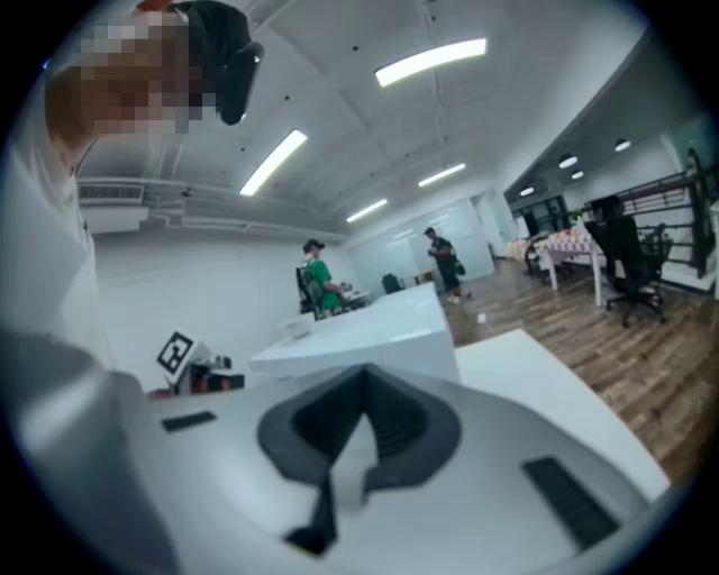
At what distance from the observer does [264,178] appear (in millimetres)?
1840

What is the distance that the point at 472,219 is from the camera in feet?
14.302

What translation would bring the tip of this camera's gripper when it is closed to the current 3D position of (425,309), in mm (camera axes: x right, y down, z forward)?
(122, -2, 199)

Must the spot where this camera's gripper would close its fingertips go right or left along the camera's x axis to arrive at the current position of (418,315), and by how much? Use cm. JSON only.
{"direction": "right", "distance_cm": 10.3}

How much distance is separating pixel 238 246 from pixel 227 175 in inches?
54.37

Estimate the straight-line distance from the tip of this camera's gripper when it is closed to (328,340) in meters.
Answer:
0.230

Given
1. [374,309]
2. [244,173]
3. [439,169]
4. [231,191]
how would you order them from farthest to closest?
[439,169]
[244,173]
[231,191]
[374,309]

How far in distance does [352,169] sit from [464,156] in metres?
3.373

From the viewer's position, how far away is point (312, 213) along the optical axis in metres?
4.752

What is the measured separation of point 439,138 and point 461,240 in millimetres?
2880

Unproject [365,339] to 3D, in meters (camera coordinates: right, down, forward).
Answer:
(0.002, 0.091, 0.260)

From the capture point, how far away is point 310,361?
0.993ft

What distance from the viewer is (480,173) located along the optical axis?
4000mm

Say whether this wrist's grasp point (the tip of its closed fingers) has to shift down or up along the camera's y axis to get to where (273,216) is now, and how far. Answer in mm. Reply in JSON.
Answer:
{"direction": "up", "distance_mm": 1603}

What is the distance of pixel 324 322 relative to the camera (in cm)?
51.9

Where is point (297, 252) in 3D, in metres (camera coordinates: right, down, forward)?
(-1.765, -0.801, 4.240)

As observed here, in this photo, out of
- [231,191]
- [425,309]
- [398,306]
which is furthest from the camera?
[231,191]

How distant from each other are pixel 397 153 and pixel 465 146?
192.1 centimetres

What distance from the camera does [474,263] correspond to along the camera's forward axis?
14.715 ft

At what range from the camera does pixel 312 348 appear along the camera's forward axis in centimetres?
30.2

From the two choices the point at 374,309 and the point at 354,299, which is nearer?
the point at 374,309

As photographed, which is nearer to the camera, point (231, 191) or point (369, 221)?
point (231, 191)

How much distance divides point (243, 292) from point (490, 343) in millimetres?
3573

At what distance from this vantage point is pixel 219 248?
2582mm

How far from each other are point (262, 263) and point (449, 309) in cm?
396.3

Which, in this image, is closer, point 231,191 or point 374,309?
point 374,309

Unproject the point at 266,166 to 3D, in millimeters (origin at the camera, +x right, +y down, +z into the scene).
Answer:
(-1205, -1435, 1681)
